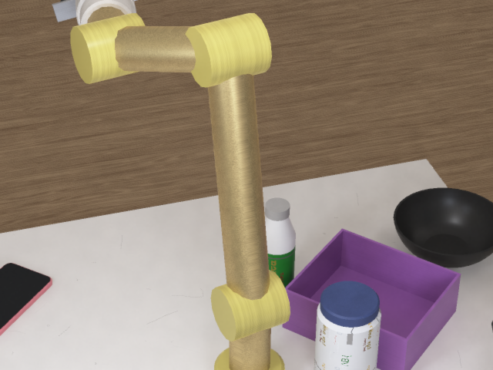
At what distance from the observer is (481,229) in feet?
5.716

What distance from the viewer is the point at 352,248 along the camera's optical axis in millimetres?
1672

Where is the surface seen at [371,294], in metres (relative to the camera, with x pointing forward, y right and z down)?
(1.460, 0.141, 0.124)

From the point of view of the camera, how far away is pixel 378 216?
5.879 ft

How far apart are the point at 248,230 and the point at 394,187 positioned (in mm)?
515

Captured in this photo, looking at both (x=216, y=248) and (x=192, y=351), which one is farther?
(x=216, y=248)

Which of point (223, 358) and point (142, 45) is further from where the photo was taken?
point (223, 358)

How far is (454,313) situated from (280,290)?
0.991 ft

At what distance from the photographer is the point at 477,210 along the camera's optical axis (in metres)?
1.752

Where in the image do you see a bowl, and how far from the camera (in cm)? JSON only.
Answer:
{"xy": [446, 226], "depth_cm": 176.2}

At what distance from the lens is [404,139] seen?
11.484ft

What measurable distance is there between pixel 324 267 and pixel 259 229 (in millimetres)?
286

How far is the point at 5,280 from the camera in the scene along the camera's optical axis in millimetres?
1661

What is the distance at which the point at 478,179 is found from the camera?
3.354m

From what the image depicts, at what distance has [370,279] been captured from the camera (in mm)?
1676

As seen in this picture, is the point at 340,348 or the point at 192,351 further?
the point at 192,351

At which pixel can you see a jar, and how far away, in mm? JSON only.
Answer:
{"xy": [347, 327], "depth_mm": 1437}

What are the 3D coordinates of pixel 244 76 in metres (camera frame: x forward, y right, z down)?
(1.307, -0.002, -0.109)

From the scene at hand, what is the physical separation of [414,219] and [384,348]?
0.917ft
